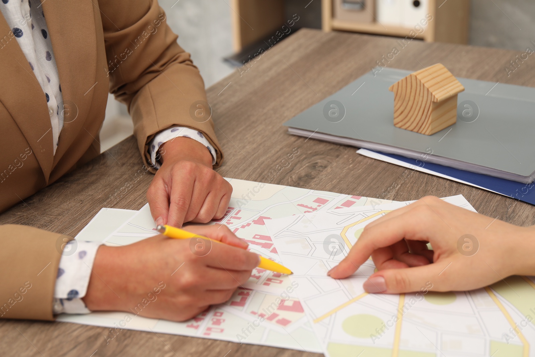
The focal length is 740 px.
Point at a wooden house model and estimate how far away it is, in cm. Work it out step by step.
Pixel: (426, 100)
Edges: (395, 125), (454, 76)
Span in the image = √((454 - 395)² + (125 - 76)²) = 77 px
Real span ≈ 8.8 cm
Depth = focal length × real span / span in the image = 740 × 8.8 / 77 = 84.6 cm
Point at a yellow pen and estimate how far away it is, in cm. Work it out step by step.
Pixel: (190, 235)
Edges: (157, 226), (292, 273)
Span in the image = √((292 - 157)² + (273 - 226)²) = 143 px
Real span ≈ 12.4 cm
Depth = focal length × real span / span in the image = 740 × 12.4 / 143 = 64.2 cm
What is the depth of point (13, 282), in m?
0.641
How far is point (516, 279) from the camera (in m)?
0.653
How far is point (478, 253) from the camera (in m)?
0.641
